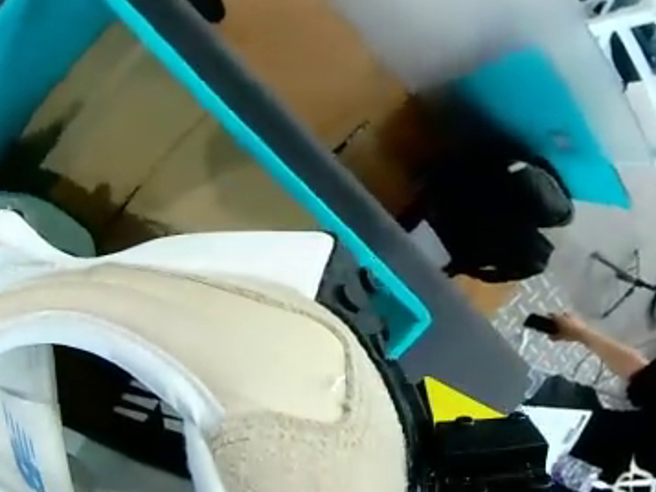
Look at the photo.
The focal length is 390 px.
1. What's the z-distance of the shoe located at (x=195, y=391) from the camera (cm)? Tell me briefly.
From the lens, the shoe located at (x=195, y=391) is about 6.6 centimetres away.
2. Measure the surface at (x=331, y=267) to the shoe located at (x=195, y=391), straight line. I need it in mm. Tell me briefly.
The estimated distance from the shoe located at (x=195, y=391) to the surface at (x=331, y=267) is 62 millimetres.
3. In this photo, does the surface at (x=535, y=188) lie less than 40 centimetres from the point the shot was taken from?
no
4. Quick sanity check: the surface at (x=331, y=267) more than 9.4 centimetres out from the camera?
yes
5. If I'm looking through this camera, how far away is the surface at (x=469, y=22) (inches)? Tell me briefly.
The estimated depth of the surface at (x=469, y=22) from the camera is 24.9 inches.
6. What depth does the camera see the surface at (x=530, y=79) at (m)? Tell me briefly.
From where the picture was taken, the surface at (x=530, y=79) is about 0.629 metres away.
